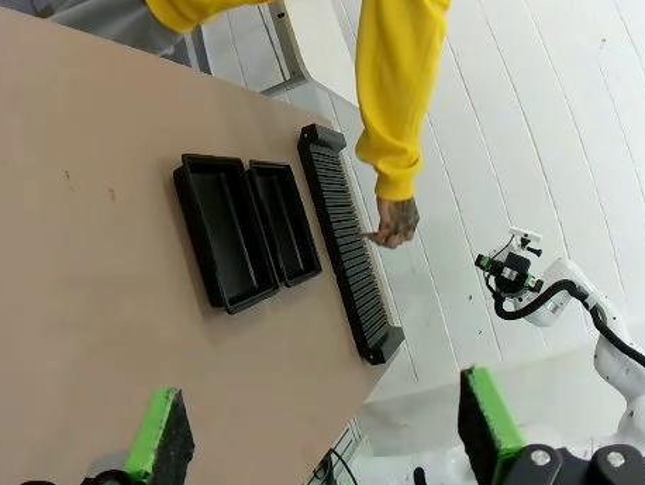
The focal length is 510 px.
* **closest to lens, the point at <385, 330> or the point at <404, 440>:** point at <385, 330>
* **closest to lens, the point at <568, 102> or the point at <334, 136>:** point at <334, 136>
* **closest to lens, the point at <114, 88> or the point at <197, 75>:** point at <114, 88>
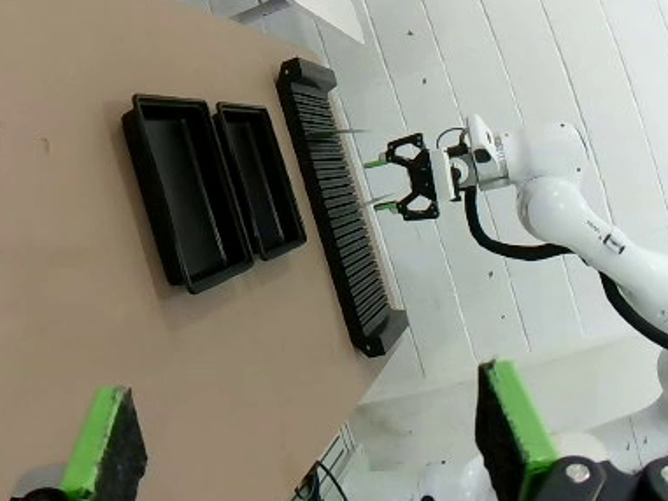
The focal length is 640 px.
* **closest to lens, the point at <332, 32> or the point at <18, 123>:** point at <18, 123>
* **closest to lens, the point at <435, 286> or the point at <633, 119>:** point at <633, 119>
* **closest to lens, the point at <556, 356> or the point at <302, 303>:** point at <302, 303>
